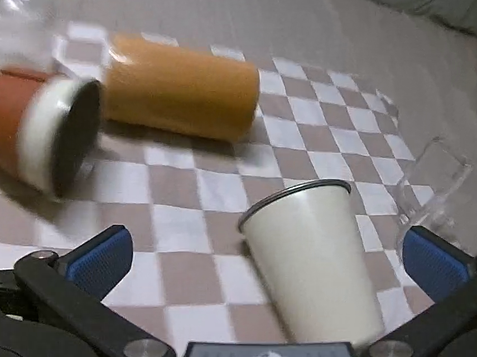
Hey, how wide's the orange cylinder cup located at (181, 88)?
~69 mm
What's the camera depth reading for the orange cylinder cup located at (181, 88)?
~308 mm
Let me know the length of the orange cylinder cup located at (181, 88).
~123 mm
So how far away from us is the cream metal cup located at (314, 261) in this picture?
~243 mm
